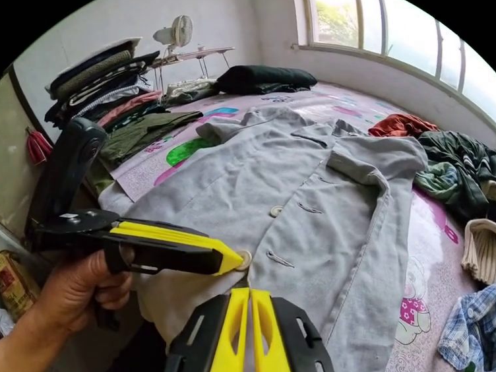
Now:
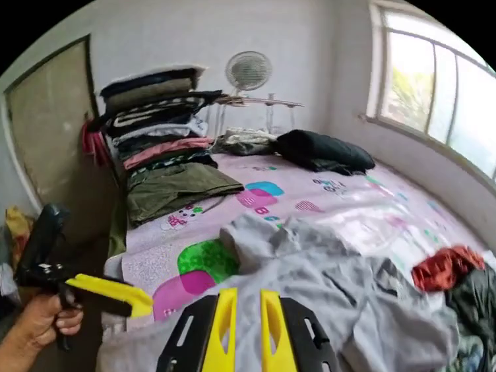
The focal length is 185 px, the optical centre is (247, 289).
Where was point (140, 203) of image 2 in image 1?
[115, 147]
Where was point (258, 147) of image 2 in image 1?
[202, 92]
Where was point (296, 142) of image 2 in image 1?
[237, 76]
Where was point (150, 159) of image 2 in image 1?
[108, 124]
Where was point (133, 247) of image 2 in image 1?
[121, 174]
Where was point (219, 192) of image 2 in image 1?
[182, 122]
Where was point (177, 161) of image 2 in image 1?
[134, 118]
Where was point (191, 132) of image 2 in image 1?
[140, 90]
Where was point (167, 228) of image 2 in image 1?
[146, 155]
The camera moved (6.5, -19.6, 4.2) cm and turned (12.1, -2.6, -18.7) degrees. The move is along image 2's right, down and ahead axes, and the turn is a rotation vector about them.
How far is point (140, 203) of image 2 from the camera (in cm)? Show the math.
Same point in image 1: (115, 147)
Lens distortion: too large to triangulate
Estimated depth ≈ 42.9 cm
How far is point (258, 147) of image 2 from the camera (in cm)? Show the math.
Same point in image 1: (202, 92)
Lens distortion: too large to triangulate
Estimated depth ≈ 87.7 cm
